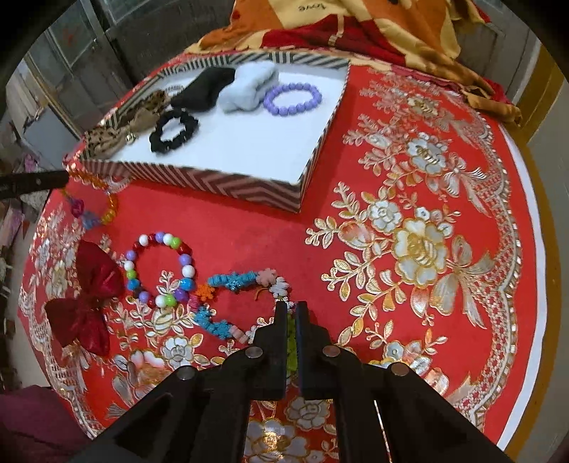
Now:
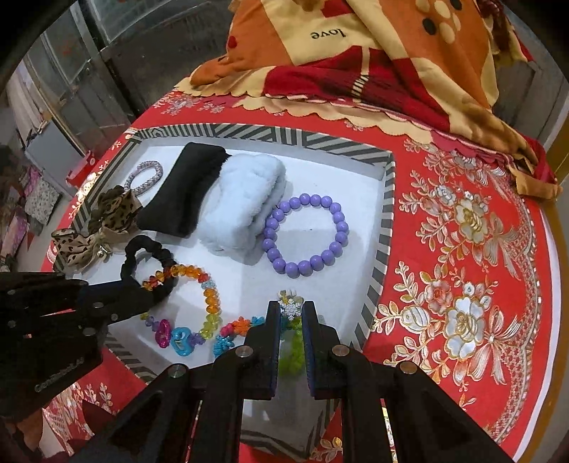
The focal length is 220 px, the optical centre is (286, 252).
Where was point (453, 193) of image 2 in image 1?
[405, 93]
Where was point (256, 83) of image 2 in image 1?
[256, 40]
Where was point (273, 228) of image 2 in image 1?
[270, 97]
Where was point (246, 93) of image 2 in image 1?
[248, 47]
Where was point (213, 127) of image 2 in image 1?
[227, 57]
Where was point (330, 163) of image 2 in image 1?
[309, 72]
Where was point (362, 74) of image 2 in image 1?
[338, 33]
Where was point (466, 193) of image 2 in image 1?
[417, 94]
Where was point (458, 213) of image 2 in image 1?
[409, 101]
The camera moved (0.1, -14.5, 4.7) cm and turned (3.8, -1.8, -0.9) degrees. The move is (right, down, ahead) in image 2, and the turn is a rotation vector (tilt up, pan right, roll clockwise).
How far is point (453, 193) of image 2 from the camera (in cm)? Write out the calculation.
In image 1: (405, 93)
Lens distortion: too large to triangulate
Estimated depth ~ 17.6 cm
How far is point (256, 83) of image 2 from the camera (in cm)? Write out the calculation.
In image 1: (256, 40)
Lens distortion: too large to triangulate
Estimated depth ~ 26.2 cm
